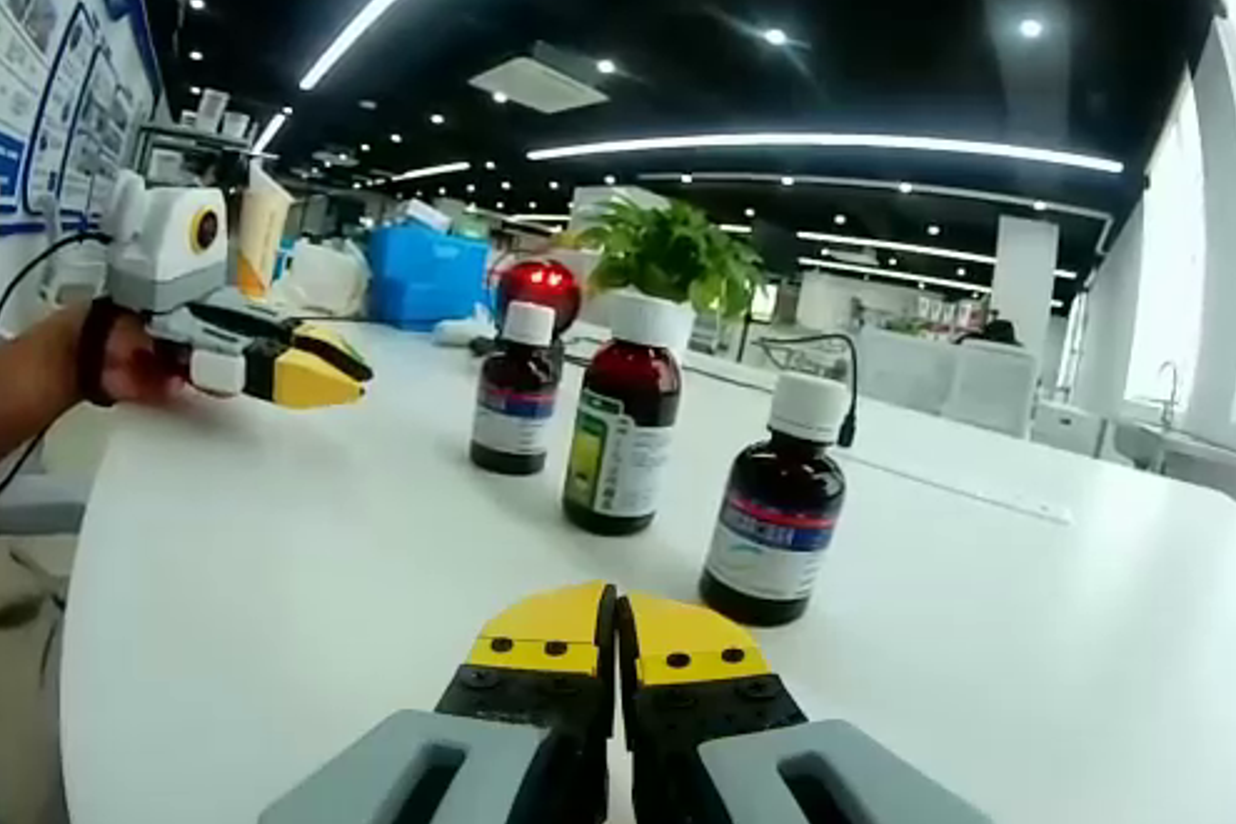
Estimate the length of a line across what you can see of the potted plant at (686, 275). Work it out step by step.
Physical size ~ 33.5 cm
Edges: (598, 215), (740, 313)
Apparent size = sqrt((740 - 598)**2 + (313 - 215)**2) = 173 px
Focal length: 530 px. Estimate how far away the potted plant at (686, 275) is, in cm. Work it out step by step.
Depth = focal length * physical size / apparent size = 530 * 33.5 / 173 = 102.6 cm
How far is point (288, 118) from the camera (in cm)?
511.3
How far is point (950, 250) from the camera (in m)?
4.65
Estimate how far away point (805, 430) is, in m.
0.19
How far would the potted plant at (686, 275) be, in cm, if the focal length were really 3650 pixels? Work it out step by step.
Depth = focal length * physical size / apparent size = 3650 * 33.5 / 173 = 706.8 cm
